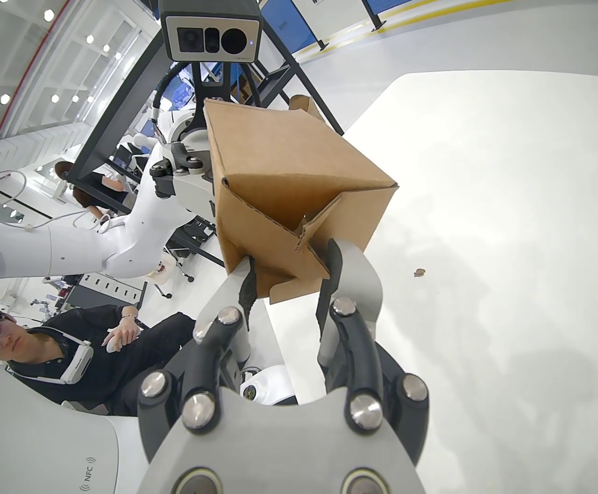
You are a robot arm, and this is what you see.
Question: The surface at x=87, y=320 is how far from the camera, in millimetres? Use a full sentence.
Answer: Seen from the camera, the surface at x=87, y=320 lies at a depth of 857 mm.

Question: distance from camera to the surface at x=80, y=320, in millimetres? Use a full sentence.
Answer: Relative to the camera, the surface at x=80, y=320 sits at a depth of 847 mm.

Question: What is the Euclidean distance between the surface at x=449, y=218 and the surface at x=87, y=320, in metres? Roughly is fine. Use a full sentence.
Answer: A straight line from the surface at x=449, y=218 to the surface at x=87, y=320 would be 1.21 m long.

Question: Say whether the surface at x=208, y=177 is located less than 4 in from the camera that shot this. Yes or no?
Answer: no

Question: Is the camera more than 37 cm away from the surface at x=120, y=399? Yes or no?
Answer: yes

